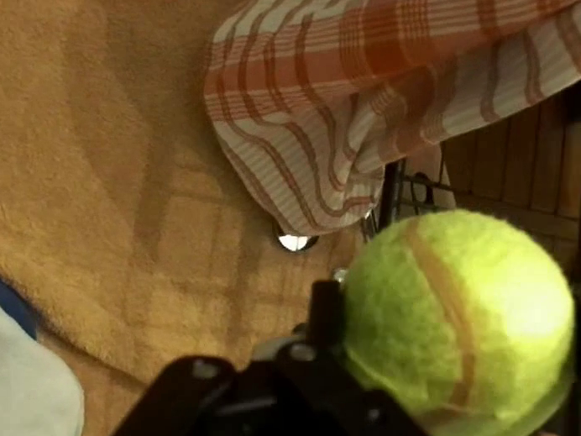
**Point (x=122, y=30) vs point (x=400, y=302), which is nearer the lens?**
Point (x=400, y=302)

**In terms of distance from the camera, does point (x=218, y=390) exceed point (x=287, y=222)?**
No

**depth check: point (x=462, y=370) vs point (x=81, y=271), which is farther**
Point (x=81, y=271)

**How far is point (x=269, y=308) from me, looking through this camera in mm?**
About 534 millimeters

